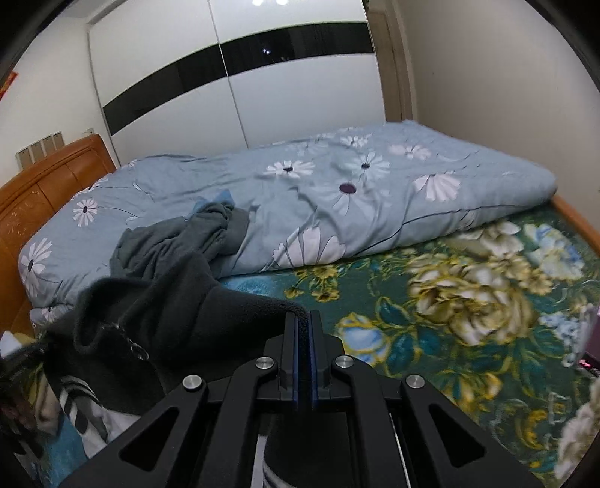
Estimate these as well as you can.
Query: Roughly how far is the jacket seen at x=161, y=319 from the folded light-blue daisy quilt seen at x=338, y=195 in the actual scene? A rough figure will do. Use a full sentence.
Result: Going straight from the jacket seen at x=161, y=319 to the folded light-blue daisy quilt seen at x=338, y=195 covers 16 in.
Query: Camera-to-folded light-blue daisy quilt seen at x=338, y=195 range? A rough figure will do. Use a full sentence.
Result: In this image, the depth of the folded light-blue daisy quilt seen at x=338, y=195 is roughly 18 in.
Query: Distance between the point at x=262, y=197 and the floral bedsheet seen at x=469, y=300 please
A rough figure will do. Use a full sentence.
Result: A string stretched from the point at x=262, y=197 to the floral bedsheet seen at x=469, y=300 would measure 19 in.
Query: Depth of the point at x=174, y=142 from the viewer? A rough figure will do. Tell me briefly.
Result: The depth of the point at x=174, y=142 is 53 in.
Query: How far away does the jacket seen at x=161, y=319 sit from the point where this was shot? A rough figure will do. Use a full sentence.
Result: The jacket seen at x=161, y=319 appears at a camera distance of 5 in.
